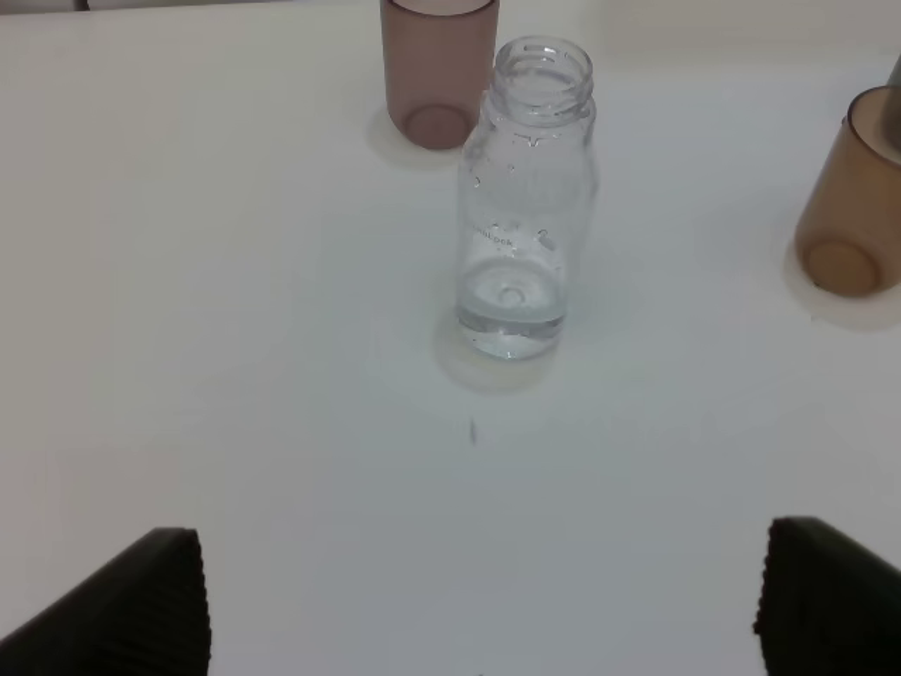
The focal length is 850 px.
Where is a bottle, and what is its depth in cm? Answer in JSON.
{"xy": [527, 179], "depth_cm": 35.0}
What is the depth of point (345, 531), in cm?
37.4
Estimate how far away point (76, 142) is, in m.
0.537
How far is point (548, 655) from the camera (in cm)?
34.1
